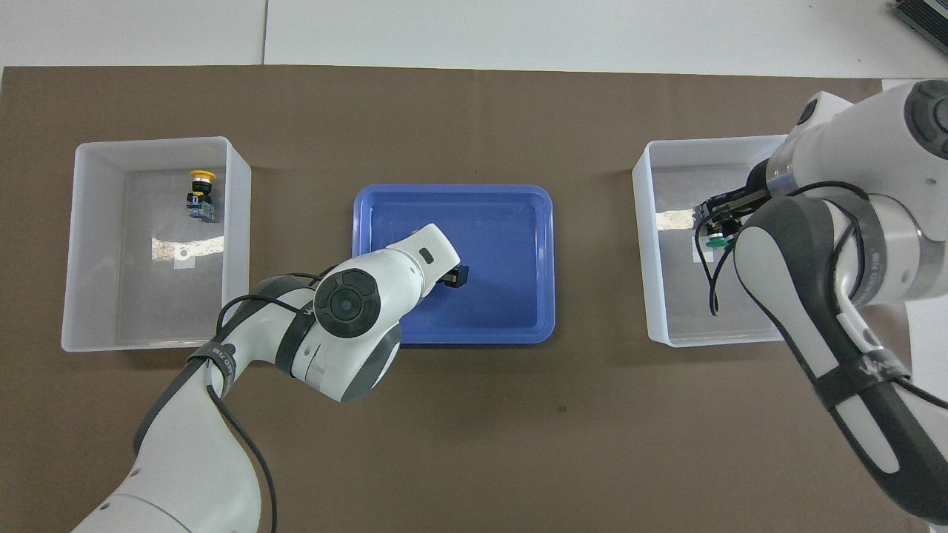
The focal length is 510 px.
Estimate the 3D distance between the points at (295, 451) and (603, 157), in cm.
72.9
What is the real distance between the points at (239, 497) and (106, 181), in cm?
71.6
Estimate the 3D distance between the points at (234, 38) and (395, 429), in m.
0.767
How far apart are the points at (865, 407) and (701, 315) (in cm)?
52.0
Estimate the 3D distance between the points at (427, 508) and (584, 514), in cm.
25.6
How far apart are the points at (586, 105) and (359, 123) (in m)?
0.413
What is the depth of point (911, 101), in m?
0.387
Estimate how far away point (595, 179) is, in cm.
90.1
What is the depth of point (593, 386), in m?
0.855
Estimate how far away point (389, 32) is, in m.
0.939
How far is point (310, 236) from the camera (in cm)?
88.7
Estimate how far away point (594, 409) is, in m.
0.853
